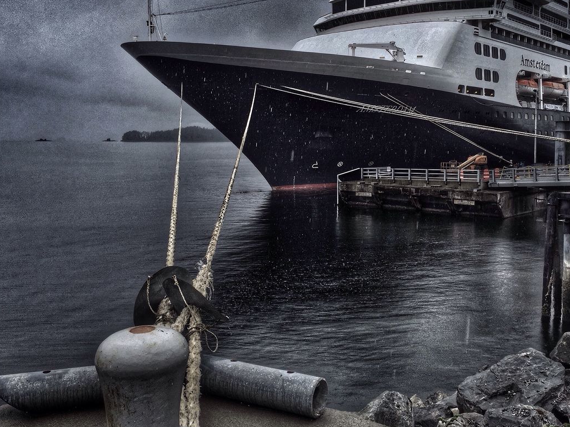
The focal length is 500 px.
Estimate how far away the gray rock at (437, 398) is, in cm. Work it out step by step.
Edges: (426, 403), (445, 392)
True span ~ 36.6 cm
Apparent span = sqrt((445 - 426)**2 + (403 - 392)**2) = 22 px
Depth = focal length * true span / apparent span = 500 * 36.6 / 22 = 831.8 cm
